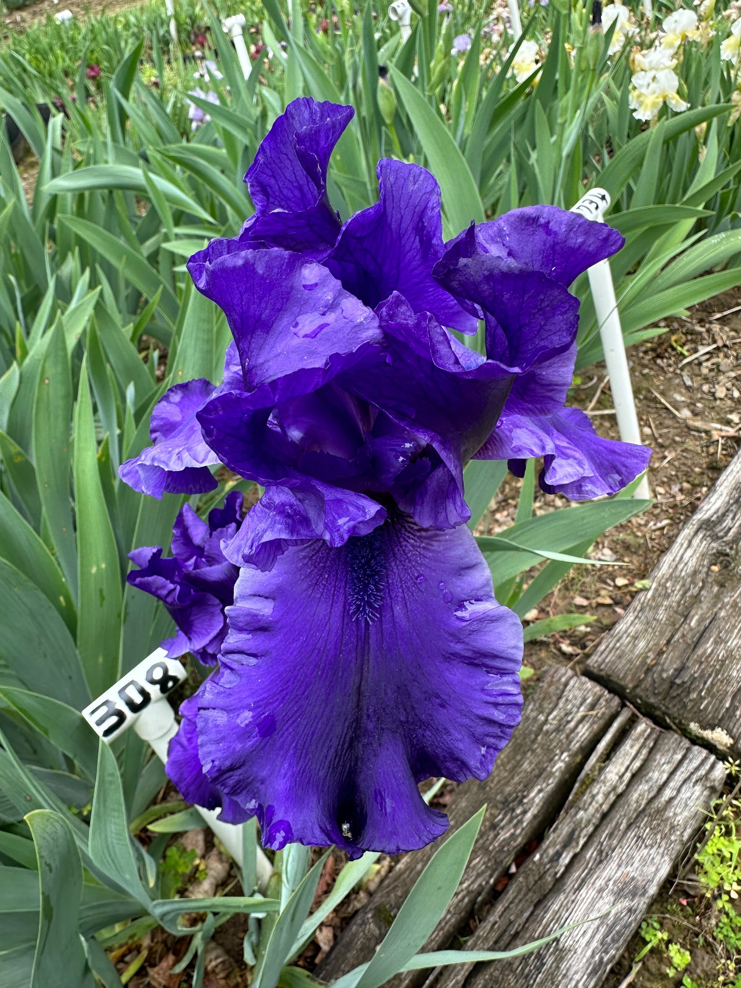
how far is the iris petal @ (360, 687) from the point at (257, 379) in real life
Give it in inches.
approx 3.1 in
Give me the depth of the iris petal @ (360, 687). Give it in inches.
I'd estimate 9.0 in.
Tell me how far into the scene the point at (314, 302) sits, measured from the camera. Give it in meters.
Approximately 0.219 m.
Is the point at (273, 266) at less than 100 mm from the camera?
no
